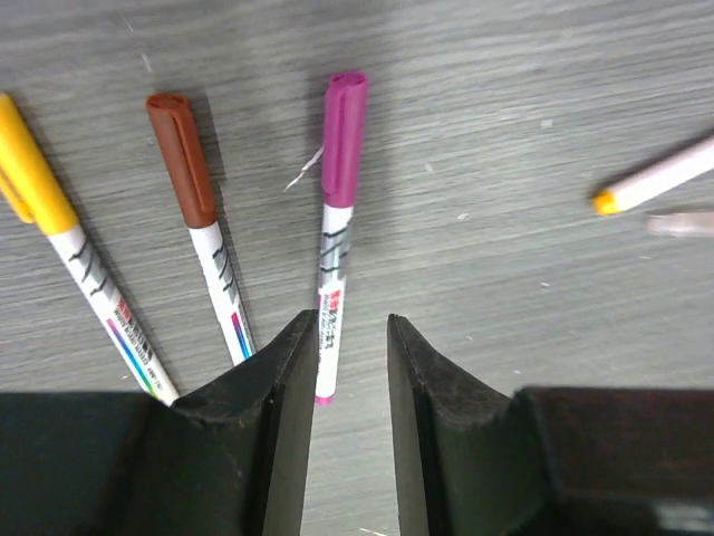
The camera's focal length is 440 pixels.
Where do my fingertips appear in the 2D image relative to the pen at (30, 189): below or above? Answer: below
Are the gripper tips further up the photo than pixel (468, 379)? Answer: yes
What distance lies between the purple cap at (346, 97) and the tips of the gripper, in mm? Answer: 71
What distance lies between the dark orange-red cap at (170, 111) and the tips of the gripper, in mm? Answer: 85
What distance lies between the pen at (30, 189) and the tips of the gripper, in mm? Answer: 108
